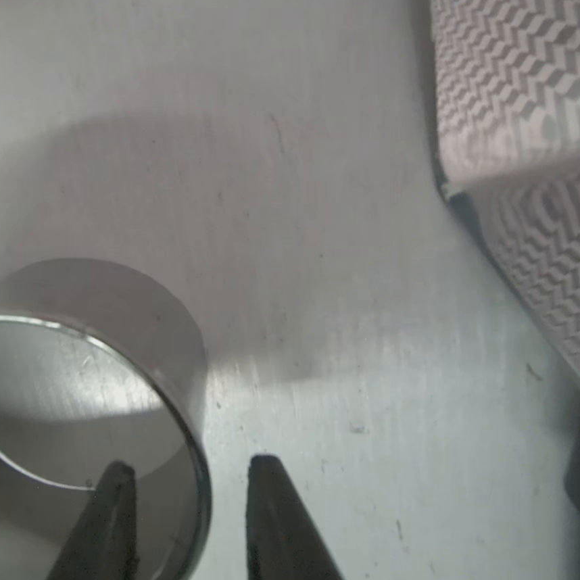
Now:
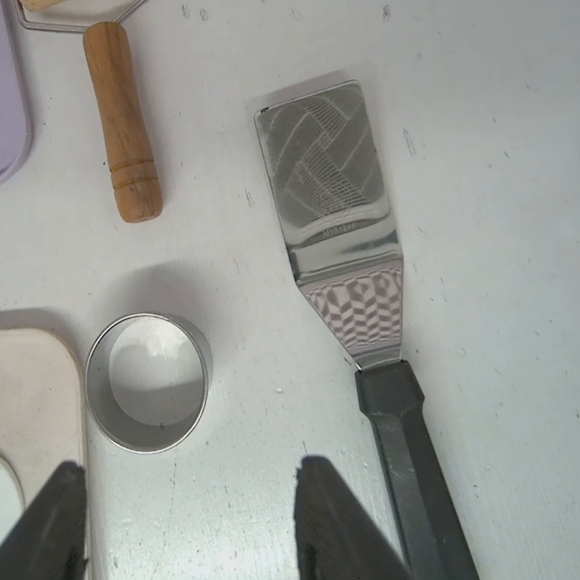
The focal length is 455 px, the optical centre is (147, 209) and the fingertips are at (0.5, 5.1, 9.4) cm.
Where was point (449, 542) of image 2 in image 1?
out of view
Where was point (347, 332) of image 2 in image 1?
[568, 320]
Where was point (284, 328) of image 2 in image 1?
[388, 296]
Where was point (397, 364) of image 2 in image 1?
out of view
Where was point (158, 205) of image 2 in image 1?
out of view
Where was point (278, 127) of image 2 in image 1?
out of view
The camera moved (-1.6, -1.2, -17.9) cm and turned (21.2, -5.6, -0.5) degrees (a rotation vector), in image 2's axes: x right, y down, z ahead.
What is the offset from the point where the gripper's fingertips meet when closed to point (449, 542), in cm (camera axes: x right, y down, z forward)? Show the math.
Match in image 1: out of view, so can't triangulate
Estimated depth ≈ 21.9 cm
Right of the camera ≈ 14.5 cm
Down from the camera ≈ 15.0 cm
Offset = (right, down, depth) - fingertips = (14.5, 15.0, 21.9) - (0.5, 5.1, 9.4) = (14.0, 9.9, 12.5) cm
Is that point where the fingertips would close? no
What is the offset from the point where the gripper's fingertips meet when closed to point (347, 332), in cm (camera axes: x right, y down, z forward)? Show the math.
Match in image 1: (568, 320)
Lens distortion: small
Without the rotation = (568, 320) rotated by (-21.2, 5.6, 0.5) degrees = (759, 561)
Shift in x = 759 - 347 = 412 px
Pixels from centre = 759 - 147 = 612 px
Depth = (focal length · move right - pixels from centre · move ahead) / shift = (455 · (-1.6) - 612 · (-17.9)) / 412 = (-728 - (-10954.8)) / 412 = 10226.8 / 412 = 24.8 cm
Right of the camera ≈ 10.8 cm
Down from the camera ≈ 6.2 cm
Offset = (right, down, depth) - fingertips = (10.8, 6.2, 24.8) - (0.5, 5.1, 9.4) = (10.3, 1.1, 15.4) cm
Is that point where the fingertips would close? no
